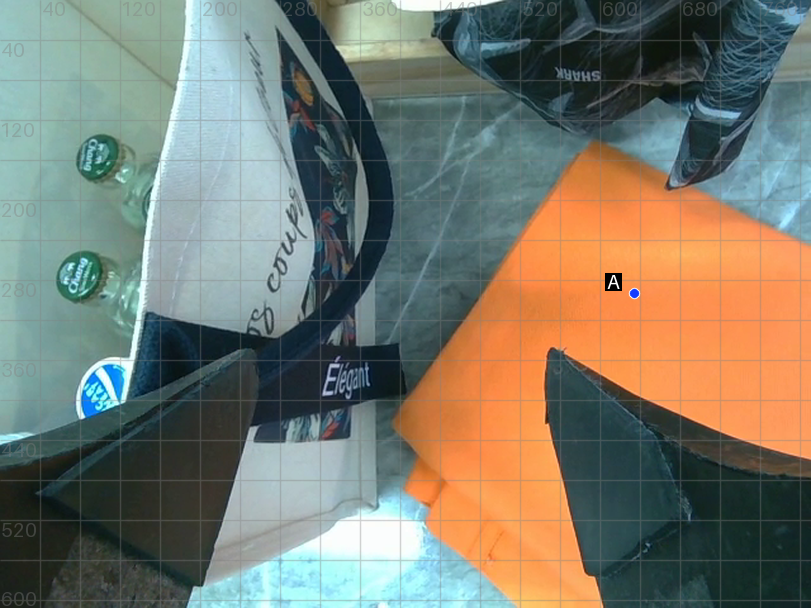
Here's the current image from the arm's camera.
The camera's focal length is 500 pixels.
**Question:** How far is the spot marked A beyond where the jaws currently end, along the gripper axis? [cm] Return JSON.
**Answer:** {"result_cm": 12.6}

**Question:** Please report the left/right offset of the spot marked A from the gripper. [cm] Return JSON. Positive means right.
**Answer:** {"right_cm": 14.4}

